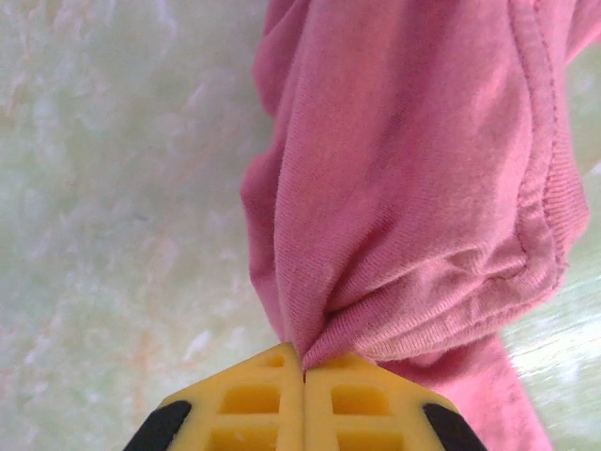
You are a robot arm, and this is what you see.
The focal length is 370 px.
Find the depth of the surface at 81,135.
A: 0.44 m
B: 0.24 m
B
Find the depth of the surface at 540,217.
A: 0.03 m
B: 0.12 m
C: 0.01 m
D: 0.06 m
B
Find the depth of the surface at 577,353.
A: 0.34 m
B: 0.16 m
B
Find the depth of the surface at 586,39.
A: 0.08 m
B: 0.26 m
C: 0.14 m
C
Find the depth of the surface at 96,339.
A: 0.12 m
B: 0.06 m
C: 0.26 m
C
